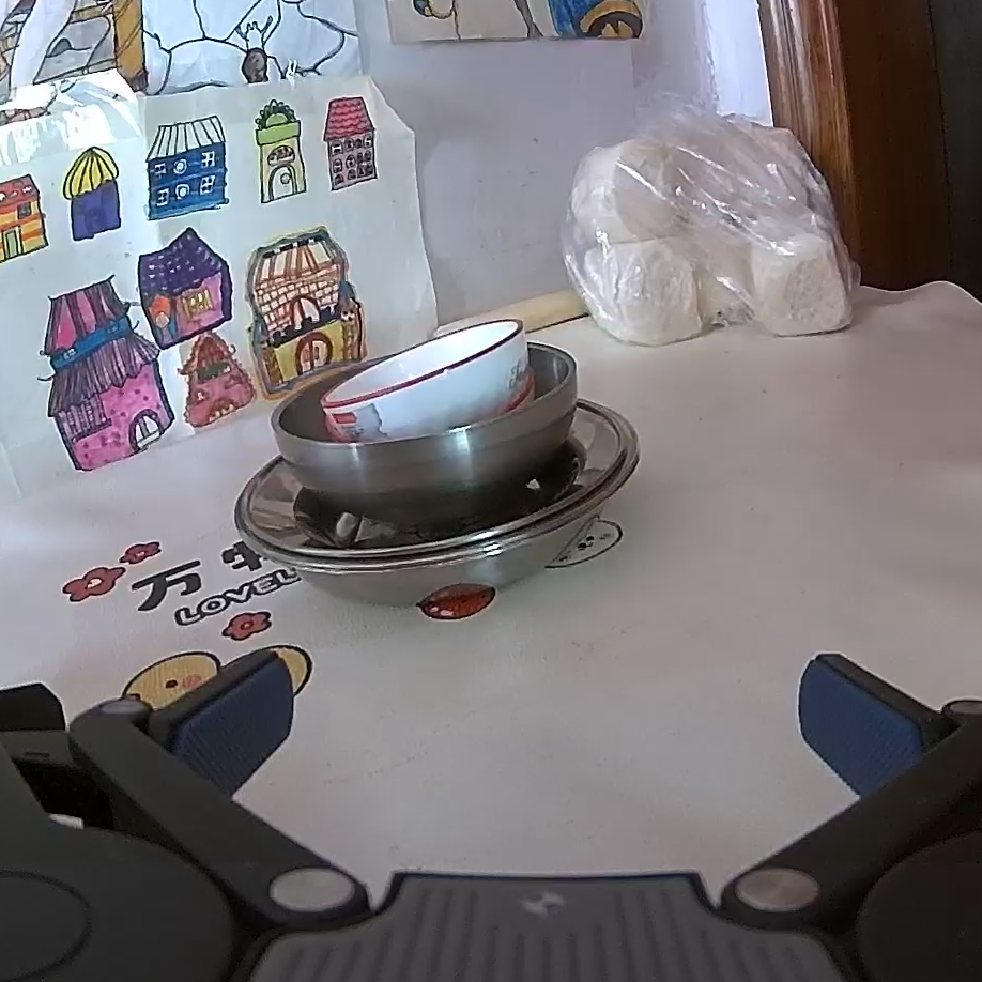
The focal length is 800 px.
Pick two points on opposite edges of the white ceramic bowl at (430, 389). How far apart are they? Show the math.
Actual size ~ 8.2 cm
Edge pixels: (326, 416), (528, 359)
Apparent size = sqrt((528 - 326)**2 + (416 - 359)**2) = 210 px
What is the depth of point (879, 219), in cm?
67.1
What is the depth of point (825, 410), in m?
0.40
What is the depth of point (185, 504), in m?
0.39
